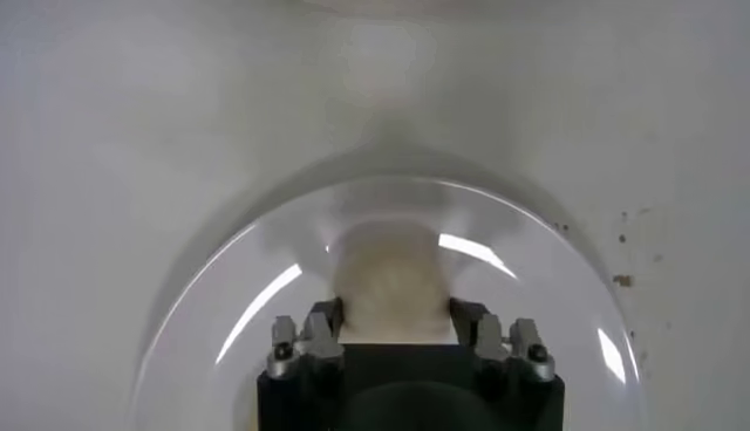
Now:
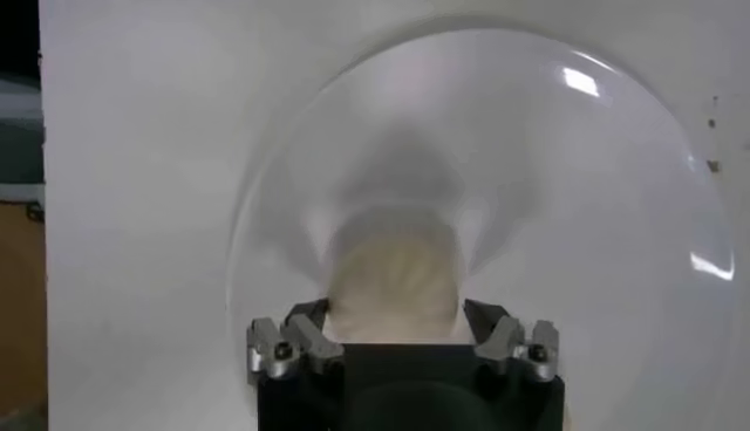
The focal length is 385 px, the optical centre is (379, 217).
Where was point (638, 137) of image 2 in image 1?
[545, 269]
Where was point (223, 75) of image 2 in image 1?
[126, 217]
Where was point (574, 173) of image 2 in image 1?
[488, 300]
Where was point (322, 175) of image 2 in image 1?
[229, 322]
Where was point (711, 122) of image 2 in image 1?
[622, 237]
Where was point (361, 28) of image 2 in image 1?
[268, 164]
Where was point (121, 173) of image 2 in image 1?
[17, 324]
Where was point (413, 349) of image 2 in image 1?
on the gripper
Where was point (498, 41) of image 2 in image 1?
[400, 188]
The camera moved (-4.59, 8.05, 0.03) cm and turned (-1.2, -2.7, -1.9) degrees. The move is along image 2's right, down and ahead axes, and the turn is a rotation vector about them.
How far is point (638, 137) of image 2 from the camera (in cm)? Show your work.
In image 1: (545, 269)
Lens distortion: small
Without the rotation = (545, 269) rotated by (1.2, 2.7, 1.9) degrees = (565, 268)
Parallax in y = 268 - 137 = 131 px
Pixels from centre = 268 - 217 = 51 px
Depth = (focal length * move down - pixels from centre * move ahead) / parallax = (385 * 8.05 - 51 * 0.03) / 131 = (3099.25 - 1.53) / 131 = 3097.72 / 131 = 23.6 cm
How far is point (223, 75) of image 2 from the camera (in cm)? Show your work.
In image 1: (126, 217)
Lens distortion: small
Without the rotation = (126, 217) rotated by (1.2, 2.7, 1.9) degrees = (151, 201)
Parallax in y = 201 - 75 = 126 px
Pixels from centre = 201 - 217 = -16 px
Depth = (focal length * move down - pixels from centre * move ahead) / parallax = (385 * 8.05 - (-16) * 0.03) / 126 = (3099.25 - (-0.48)) / 126 = 3099.73 / 126 = 24.6 cm
